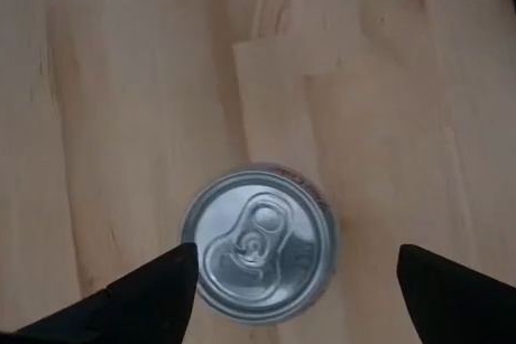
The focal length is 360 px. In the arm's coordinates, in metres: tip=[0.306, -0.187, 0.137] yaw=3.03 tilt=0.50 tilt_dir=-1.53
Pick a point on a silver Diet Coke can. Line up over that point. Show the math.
Silver Diet Coke can: pixel (260, 243)
Spot straight below the gripper: (301, 261)
Gap right in the image ≈ -0.014 m
Gap up in the image ≈ 0.006 m
Image right, in the arm's axes = (cos(yaw), sin(yaw)) = (cos(3.03), sin(3.03)) = (-0.994, 0.111)
Image up, in the arm's axes = (-sin(yaw), cos(yaw)) = (-0.111, -0.994)
Move = gap right × image right + gap up × image up = -0.014 × (-0.994, 0.111) + 0.006 × (-0.111, -0.994) = (0.013, -0.008) m
New position = tip + move = (0.306, -0.187) + (0.013, -0.008) = (0.319, -0.195) m
Distance to move = √(0.013² + (-0.008)²) = 0.015 m
Lined up before the move (within 0.02 m)? 0.015 < 0.02, so yes
